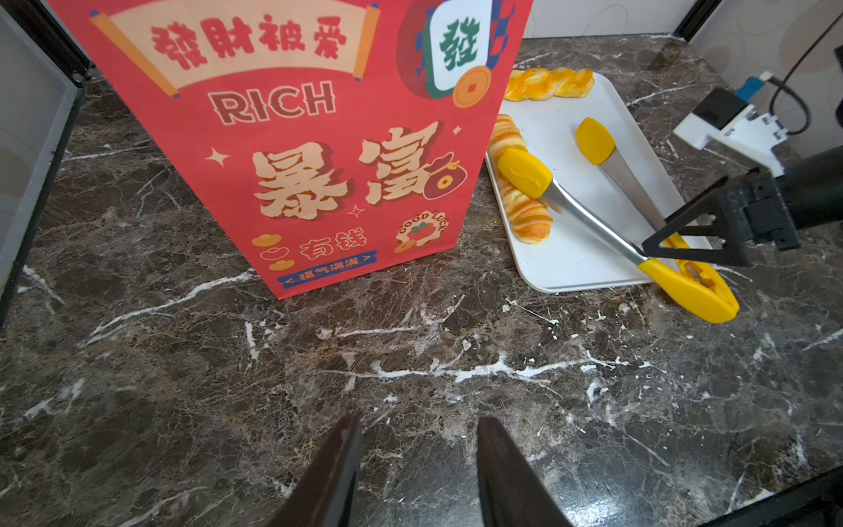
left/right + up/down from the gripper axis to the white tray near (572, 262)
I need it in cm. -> 19.2 to the right, 7.7 down
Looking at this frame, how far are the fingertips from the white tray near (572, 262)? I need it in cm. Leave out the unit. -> 33.7
